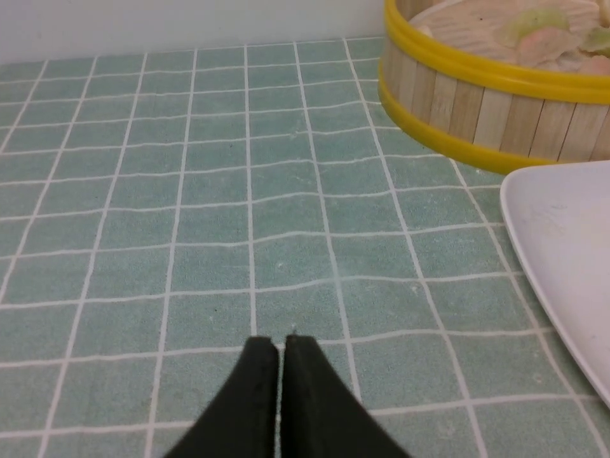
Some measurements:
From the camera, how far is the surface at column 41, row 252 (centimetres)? Maybe 34.2cm.
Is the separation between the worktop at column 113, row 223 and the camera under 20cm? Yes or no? no
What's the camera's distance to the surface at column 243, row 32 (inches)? It's about 22.0in away.
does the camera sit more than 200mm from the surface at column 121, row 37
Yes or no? yes
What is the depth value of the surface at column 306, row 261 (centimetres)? Depth: 33.2cm.
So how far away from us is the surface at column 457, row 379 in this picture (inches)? That's 10.6in.
